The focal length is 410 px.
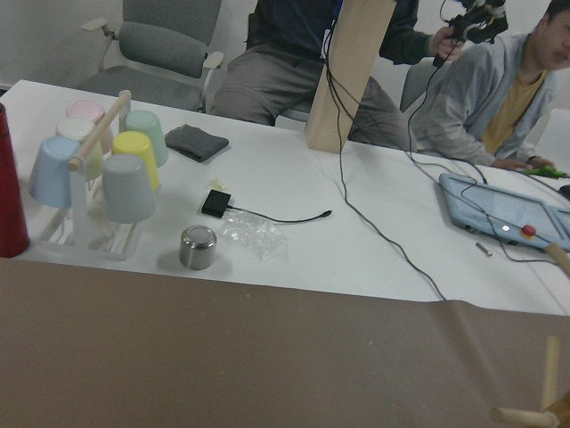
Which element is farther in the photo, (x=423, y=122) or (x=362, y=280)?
(x=423, y=122)

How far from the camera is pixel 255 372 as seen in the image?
447 millimetres

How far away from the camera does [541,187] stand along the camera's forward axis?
50.74 inches

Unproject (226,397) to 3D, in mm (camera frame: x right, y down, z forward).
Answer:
(-59, 182, 418)

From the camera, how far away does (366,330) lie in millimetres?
531

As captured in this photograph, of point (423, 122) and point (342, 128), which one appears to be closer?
point (342, 128)

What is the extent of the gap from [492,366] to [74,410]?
1.594 ft

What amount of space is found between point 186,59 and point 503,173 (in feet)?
4.29

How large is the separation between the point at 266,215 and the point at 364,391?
45.5 centimetres

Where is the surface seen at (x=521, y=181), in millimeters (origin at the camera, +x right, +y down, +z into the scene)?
(736, -109, 1291)

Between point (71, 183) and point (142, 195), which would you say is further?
point (142, 195)

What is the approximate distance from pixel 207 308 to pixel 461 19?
1027mm

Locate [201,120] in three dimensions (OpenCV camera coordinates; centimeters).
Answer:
(-22.2, -25.4, 110.0)

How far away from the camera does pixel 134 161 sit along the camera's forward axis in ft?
1.94

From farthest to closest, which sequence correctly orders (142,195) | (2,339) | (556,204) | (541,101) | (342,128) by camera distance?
(541,101) > (556,204) > (342,128) > (142,195) > (2,339)

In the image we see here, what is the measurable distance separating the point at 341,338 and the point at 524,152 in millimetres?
1506

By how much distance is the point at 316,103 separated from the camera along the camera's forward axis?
1098 millimetres

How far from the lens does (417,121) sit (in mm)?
1752

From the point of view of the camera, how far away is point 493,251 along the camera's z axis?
94.5cm

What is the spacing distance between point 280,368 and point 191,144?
63.8 centimetres

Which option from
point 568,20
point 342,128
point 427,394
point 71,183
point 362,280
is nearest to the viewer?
point 427,394

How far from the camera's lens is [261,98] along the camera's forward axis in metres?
1.25

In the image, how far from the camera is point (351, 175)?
107.2 cm
